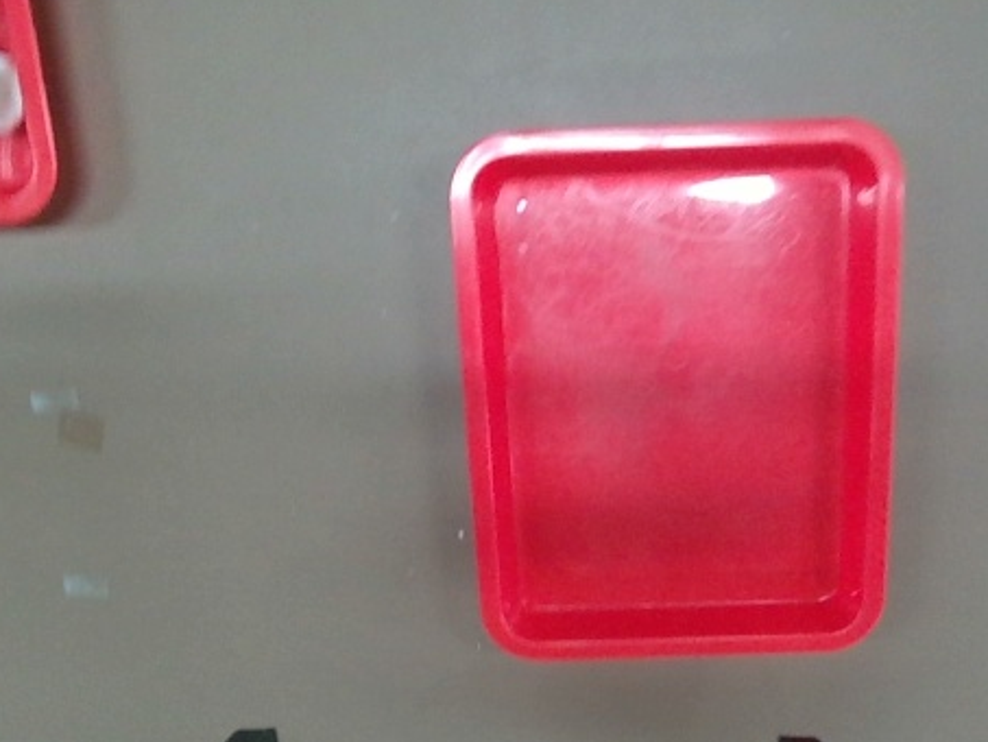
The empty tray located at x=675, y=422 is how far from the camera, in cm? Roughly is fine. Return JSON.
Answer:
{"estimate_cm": 55}
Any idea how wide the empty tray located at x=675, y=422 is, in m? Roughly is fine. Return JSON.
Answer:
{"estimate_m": 0.26}
